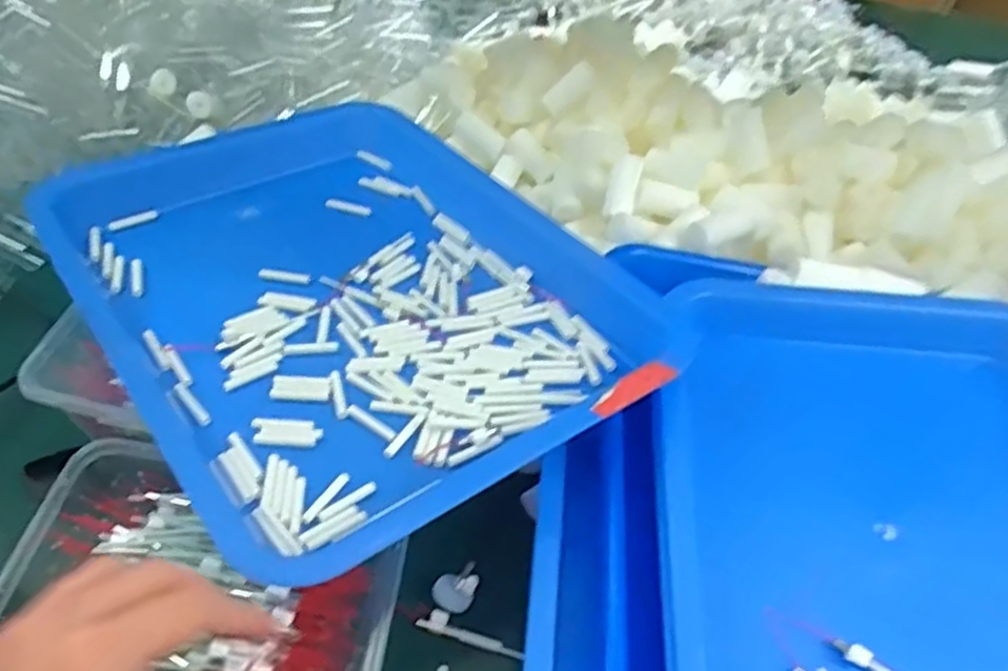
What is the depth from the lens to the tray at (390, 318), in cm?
42.4
